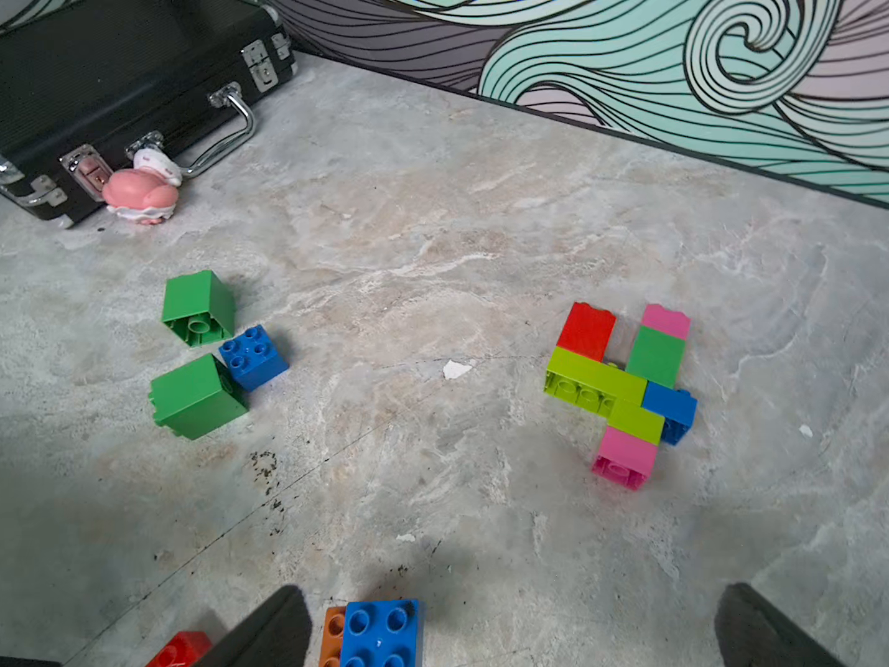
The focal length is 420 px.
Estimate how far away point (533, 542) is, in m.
0.260
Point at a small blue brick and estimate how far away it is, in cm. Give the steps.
Position in the image: (253, 356)
Endpoints: (238, 336), (266, 381)
Apparent span = sqrt((266 - 238)^2 + (381 - 336)^2) = 53 px
Actual span ≈ 3.7 cm
Depth = focal length * actual span / apparent span = 420 * 3.7 / 53 = 29.3 cm
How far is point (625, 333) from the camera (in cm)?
34.0
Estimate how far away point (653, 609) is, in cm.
24.4
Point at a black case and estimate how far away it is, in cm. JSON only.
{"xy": [55, 84], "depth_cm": 37.4}
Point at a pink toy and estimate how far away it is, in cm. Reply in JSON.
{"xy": [140, 190], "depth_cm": 36.4}
